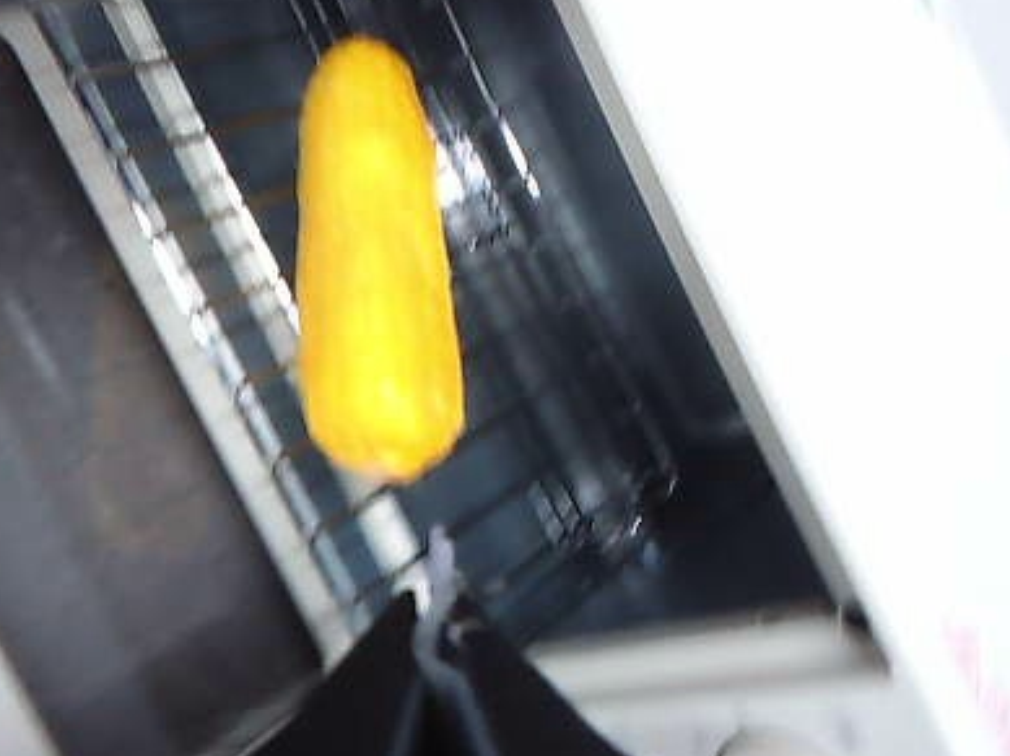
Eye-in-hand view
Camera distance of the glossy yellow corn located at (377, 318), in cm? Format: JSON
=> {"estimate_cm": 30.3}
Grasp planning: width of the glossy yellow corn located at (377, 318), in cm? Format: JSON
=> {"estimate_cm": 3.9}
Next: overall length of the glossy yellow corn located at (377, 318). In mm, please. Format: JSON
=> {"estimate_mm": 125}
